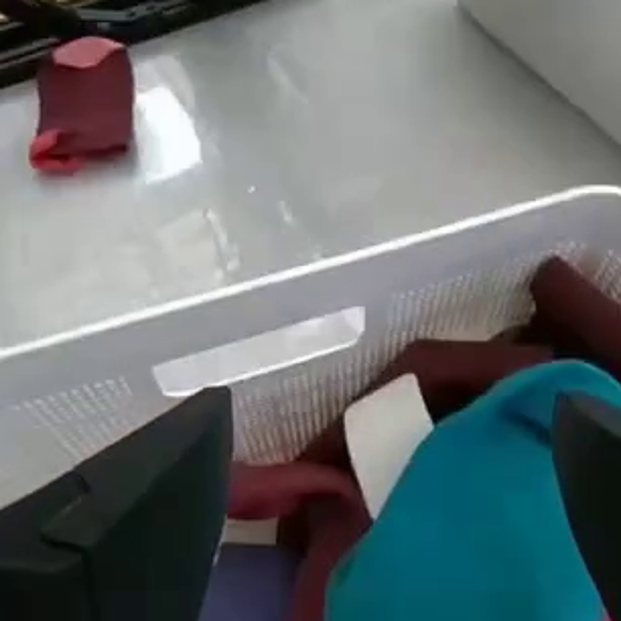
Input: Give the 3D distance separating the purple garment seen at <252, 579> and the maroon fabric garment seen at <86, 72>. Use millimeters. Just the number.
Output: 464
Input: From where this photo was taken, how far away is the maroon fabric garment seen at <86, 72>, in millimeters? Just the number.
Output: 576
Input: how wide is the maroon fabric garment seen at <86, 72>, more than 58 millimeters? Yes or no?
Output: yes
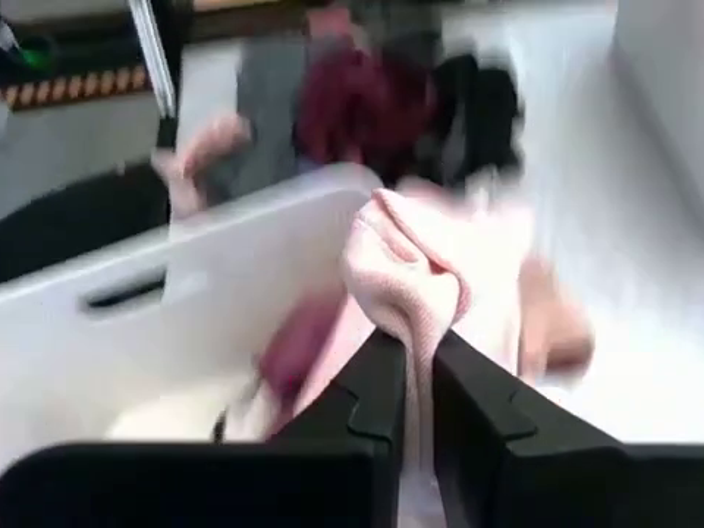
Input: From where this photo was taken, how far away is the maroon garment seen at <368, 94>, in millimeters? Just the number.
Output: 445
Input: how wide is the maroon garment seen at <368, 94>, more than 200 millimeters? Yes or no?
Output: no
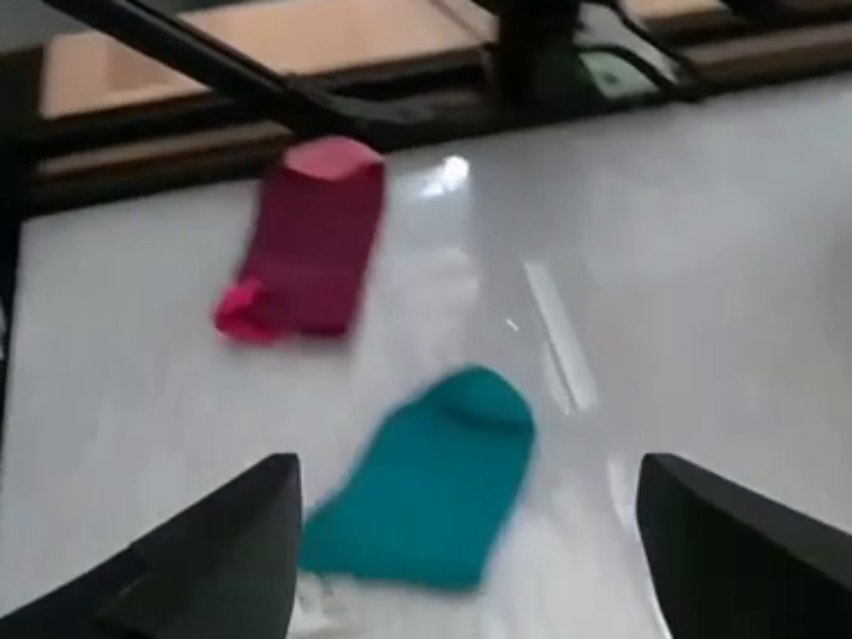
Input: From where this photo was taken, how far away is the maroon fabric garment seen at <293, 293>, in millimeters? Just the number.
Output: 417
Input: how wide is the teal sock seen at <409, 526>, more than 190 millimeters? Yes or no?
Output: no
